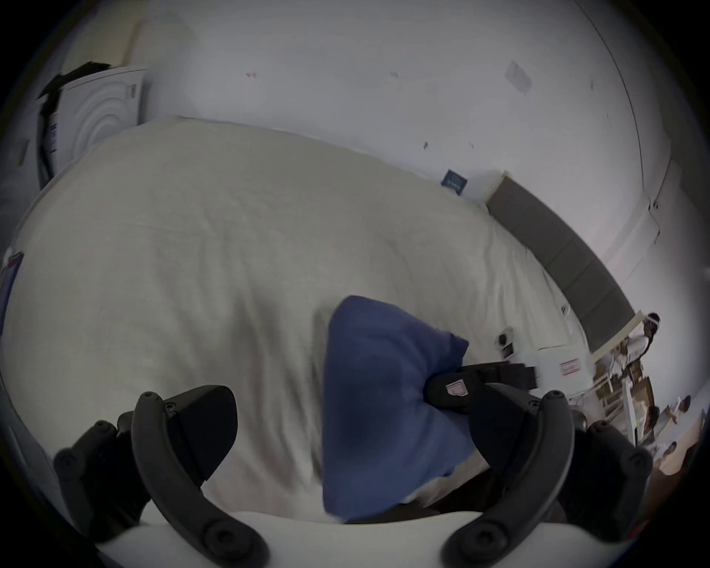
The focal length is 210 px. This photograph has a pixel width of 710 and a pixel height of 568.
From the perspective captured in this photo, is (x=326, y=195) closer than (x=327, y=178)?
Yes

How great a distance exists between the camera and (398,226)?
0.415 metres

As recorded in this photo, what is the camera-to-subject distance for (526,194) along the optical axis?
0.891 metres

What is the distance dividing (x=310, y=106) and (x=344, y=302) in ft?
3.422

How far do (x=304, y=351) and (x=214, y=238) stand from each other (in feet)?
0.577

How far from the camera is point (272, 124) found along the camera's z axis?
0.783m

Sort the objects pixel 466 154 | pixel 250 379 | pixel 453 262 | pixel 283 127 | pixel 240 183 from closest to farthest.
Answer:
pixel 250 379
pixel 240 183
pixel 453 262
pixel 283 127
pixel 466 154

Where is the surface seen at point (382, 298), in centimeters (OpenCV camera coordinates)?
(3.5, 1.7, 26.4)

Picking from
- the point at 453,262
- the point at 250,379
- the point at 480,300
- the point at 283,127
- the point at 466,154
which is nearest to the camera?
the point at 250,379

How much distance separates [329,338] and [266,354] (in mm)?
59

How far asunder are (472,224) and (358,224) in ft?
1.886

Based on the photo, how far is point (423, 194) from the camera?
2.310 feet

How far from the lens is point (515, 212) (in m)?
0.962

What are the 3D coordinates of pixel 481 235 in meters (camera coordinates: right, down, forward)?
(0.457, -0.178, 0.661)

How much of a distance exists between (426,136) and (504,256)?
78.6 centimetres

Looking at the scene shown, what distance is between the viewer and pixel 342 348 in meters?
0.177

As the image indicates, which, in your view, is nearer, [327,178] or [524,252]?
[327,178]

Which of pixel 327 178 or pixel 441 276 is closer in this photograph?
pixel 441 276

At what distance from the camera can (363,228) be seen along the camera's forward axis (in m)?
0.354

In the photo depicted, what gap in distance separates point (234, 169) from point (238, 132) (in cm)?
38.4

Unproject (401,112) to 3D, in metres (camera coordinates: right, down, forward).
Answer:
(0.235, -0.879, 0.820)

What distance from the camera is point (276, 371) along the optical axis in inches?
6.33

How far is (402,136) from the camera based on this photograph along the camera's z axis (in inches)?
36.31
